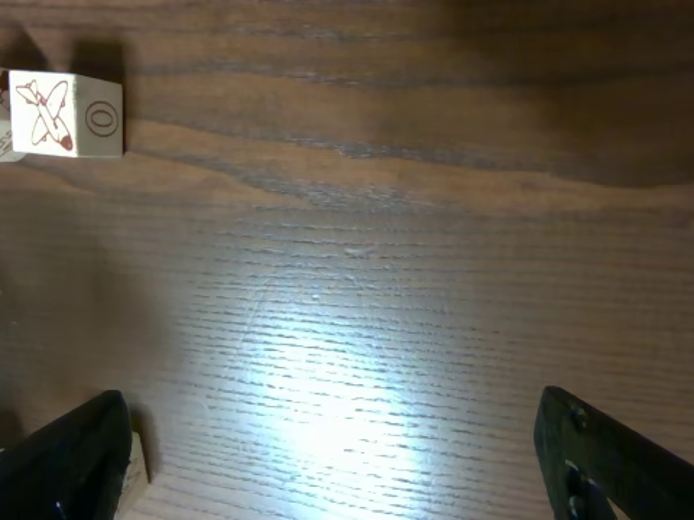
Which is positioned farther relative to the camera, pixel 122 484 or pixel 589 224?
pixel 589 224

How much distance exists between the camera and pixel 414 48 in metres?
0.171

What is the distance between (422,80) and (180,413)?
0.184 metres

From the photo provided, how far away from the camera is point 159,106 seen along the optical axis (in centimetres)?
19.1

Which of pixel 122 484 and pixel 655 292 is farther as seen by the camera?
pixel 655 292

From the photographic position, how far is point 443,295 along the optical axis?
0.189m

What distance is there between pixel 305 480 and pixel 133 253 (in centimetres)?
13.1

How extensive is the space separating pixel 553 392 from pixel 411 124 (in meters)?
0.114

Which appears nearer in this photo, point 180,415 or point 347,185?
point 347,185

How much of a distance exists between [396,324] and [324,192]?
61mm

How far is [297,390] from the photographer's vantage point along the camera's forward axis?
0.685ft

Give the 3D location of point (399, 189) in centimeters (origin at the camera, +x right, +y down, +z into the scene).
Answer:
(2.0, -2.7, 18.3)

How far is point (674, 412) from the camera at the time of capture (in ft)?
0.601

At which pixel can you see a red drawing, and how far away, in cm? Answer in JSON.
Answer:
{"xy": [64, 116], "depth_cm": 16.7}

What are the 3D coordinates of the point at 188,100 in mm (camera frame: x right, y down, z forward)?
(-65, -66, 189)

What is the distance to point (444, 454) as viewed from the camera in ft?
0.666

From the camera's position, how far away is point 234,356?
0.210 metres

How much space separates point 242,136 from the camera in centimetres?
18.8
